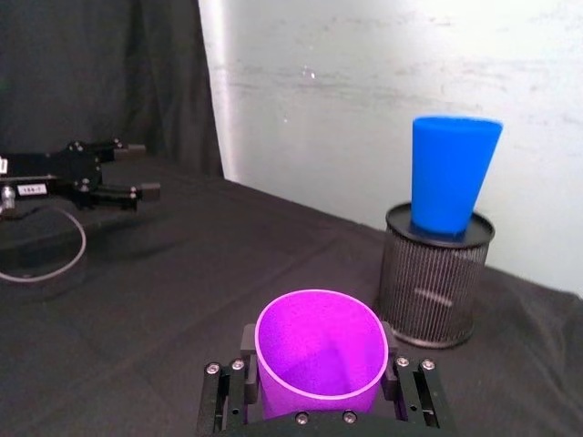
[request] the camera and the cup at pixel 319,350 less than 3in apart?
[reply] No.
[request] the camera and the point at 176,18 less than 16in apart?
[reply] No.
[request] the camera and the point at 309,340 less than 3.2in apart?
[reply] No.
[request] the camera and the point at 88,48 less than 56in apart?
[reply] Yes.
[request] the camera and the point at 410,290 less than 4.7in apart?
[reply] No.
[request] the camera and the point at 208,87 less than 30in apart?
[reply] No.
